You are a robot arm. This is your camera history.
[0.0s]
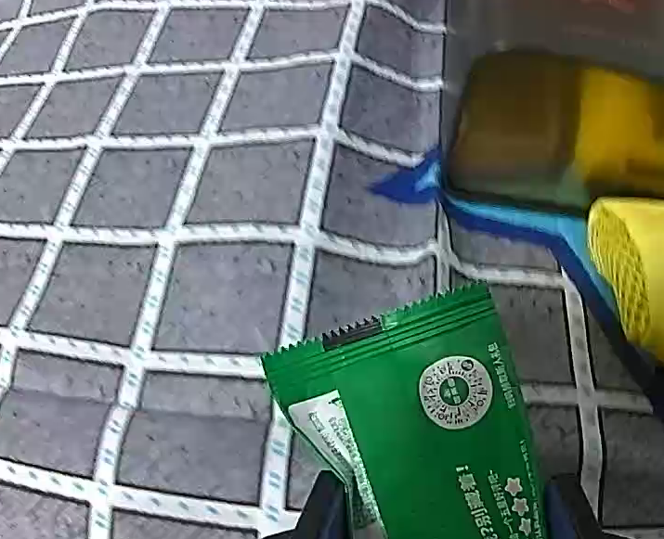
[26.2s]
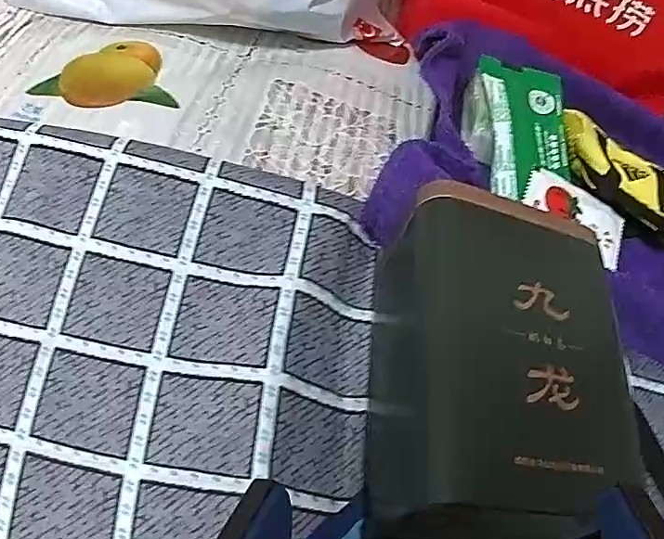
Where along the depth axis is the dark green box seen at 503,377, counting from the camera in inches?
Around 6.2 in.

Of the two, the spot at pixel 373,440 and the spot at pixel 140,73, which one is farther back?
The spot at pixel 140,73 is deeper.

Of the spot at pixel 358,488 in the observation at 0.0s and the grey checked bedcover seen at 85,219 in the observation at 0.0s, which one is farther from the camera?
The grey checked bedcover seen at 85,219 in the observation at 0.0s, I'd say.

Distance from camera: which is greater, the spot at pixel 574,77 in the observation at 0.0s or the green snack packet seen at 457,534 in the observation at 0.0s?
My answer is the spot at pixel 574,77 in the observation at 0.0s.

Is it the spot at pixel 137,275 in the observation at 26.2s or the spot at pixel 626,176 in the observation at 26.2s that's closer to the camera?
It looks like the spot at pixel 137,275 in the observation at 26.2s is nearer.

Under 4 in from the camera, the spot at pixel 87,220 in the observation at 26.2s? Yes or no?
no

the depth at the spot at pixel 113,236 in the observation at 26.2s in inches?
Estimated at 8.4 in.

